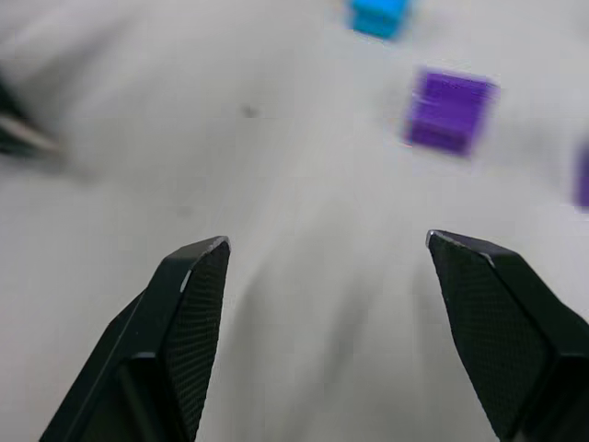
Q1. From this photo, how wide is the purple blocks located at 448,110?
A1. Just about 0.031 metres.

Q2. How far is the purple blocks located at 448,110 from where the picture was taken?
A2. I'd say 0.157 metres.

